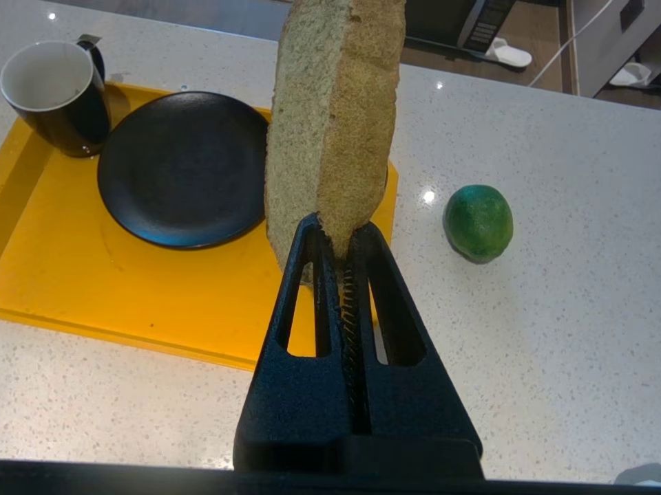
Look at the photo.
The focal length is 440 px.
What distance separates pixel 586,108 from pixel 598,455 (meters)? 0.428 metres
Is the gap between the camera and pixel 598,455 smaller than 0.2 metres? No
What's the depth to pixel 548,276 (meters)? 0.512 metres
I'd like the distance from the camera to pixel 170,76. Use meters. 0.553 metres
camera to pixel 586,108 distance pls
Use meters. 0.613 metres
Give the 3D distance separating pixel 76,338 and pixel 170,76. Use meters. 0.342 metres
So how far away from us is pixel 160,130 in this picture (meters)? 0.506 metres
Check whether the distance from the camera to pixel 471,216 exceeds 0.7 metres. No
